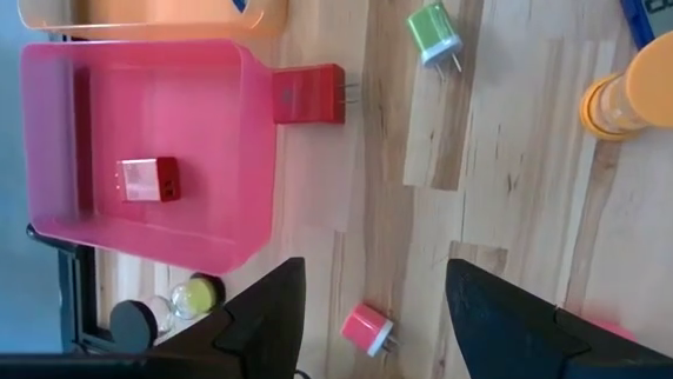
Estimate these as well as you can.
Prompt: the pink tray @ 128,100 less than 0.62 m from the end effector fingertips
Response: yes

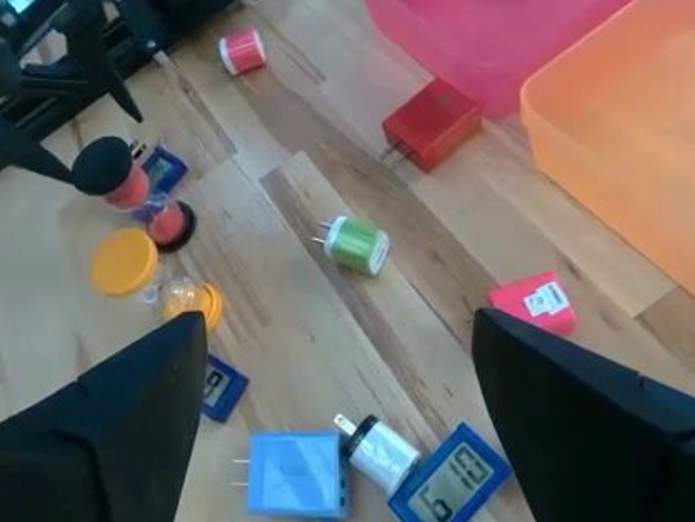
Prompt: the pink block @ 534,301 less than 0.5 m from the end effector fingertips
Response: yes

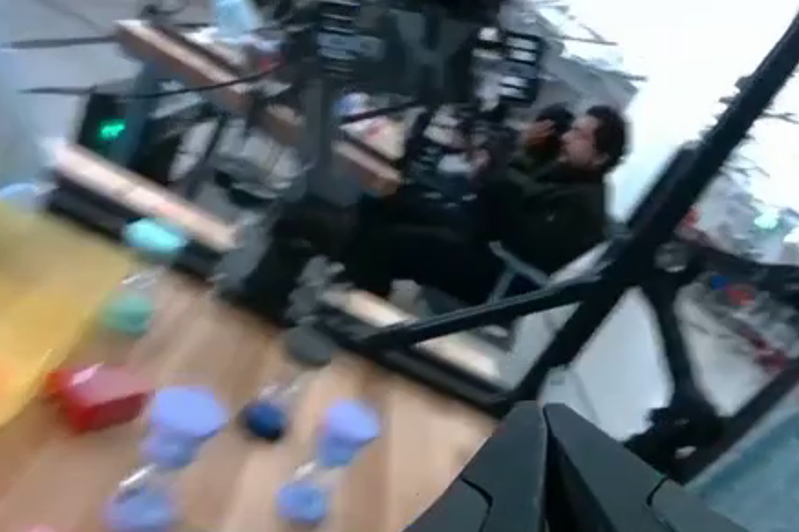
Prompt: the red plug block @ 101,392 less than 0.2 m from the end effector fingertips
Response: no

